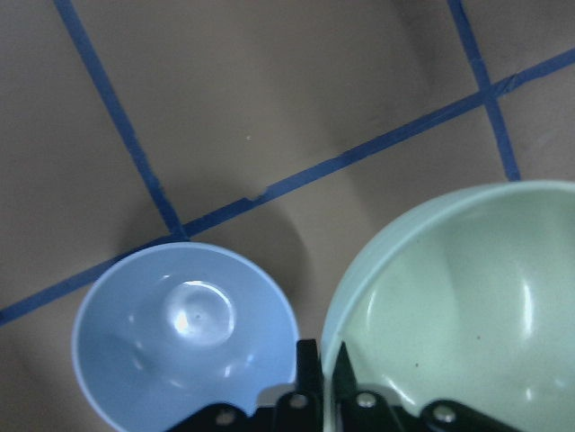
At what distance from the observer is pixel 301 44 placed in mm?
280

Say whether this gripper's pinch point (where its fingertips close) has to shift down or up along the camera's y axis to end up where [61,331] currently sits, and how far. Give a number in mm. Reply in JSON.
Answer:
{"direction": "down", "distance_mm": 24}

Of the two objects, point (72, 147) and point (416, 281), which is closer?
point (416, 281)

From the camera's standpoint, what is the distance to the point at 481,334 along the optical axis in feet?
0.606

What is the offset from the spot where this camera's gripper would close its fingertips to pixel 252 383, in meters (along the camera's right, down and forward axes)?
(-0.037, 0.056, 0.122)

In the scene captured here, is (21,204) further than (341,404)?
Yes

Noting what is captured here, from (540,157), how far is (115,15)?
0.312m

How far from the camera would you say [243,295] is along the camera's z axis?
0.930ft

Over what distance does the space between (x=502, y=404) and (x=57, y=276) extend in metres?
0.278

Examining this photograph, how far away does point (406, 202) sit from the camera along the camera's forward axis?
305 millimetres

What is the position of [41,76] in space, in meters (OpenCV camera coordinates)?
(-0.159, -0.090, 0.267)

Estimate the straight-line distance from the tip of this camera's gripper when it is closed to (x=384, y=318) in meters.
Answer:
0.040

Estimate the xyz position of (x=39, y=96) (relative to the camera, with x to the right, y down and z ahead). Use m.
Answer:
(-0.161, -0.077, 0.269)

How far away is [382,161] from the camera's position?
298mm

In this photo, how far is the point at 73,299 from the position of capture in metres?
0.293

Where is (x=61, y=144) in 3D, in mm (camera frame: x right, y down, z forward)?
(-150, -47, 275)

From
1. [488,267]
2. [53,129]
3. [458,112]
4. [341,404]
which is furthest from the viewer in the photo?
[458,112]

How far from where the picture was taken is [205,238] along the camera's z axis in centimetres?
29.5

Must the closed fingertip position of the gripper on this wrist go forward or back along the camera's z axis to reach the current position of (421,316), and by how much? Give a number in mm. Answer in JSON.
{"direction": "forward", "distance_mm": 23}

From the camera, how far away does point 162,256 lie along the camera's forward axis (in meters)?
0.255

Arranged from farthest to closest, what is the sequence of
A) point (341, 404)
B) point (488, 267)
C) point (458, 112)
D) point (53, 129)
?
point (458, 112) → point (53, 129) → point (488, 267) → point (341, 404)

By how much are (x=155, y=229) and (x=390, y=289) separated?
0.580ft

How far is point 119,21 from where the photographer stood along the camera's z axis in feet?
0.875

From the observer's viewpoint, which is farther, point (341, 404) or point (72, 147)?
point (72, 147)

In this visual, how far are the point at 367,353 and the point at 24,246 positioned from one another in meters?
0.240

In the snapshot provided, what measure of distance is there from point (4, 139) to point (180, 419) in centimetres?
21.7
